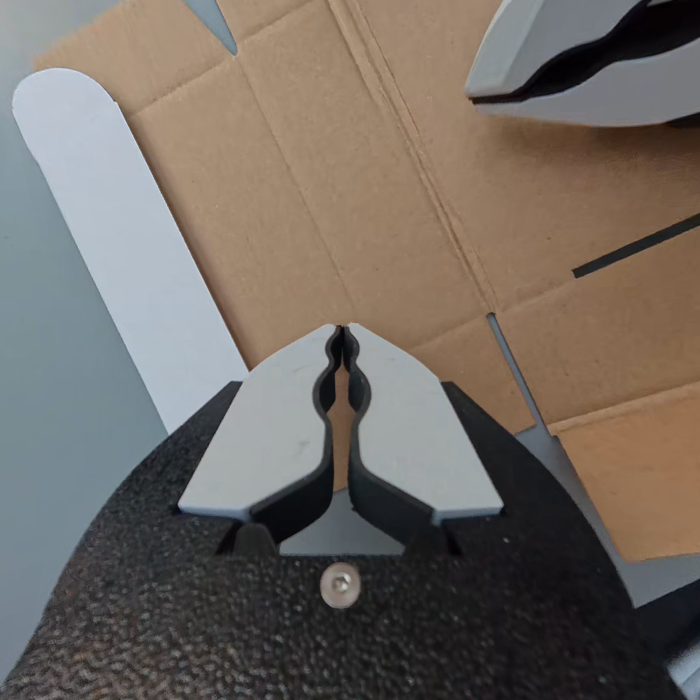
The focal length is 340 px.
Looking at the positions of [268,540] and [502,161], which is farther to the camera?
[502,161]

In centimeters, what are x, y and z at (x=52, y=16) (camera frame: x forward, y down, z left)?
(15.4, -15.3, 13.7)

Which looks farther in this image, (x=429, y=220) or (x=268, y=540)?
(x=429, y=220)

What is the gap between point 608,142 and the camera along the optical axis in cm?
13.9

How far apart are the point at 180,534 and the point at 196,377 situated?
106 millimetres

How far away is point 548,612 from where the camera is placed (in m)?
0.05

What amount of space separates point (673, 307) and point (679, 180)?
0.05 metres

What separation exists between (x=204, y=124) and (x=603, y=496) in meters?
0.22

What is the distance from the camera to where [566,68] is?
0.10 metres

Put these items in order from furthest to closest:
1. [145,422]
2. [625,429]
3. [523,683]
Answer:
[145,422] > [625,429] > [523,683]

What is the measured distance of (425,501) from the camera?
0.210 ft

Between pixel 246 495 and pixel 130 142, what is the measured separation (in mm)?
171

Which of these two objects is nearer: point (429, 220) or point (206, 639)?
point (206, 639)

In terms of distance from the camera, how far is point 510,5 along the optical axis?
9.3 cm

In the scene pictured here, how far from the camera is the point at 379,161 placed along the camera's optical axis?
146 mm

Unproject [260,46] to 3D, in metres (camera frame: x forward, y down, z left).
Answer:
(0.148, -0.132, 0.039)

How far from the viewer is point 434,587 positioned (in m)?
0.05

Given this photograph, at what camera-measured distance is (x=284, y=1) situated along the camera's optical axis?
0.15m

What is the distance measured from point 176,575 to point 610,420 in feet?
0.53

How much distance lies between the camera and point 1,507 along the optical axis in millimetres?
162

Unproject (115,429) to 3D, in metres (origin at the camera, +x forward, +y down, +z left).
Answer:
(0.157, 0.038, 0.113)

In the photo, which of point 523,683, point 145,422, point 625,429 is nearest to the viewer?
point 523,683

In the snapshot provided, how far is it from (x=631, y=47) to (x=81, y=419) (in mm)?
241
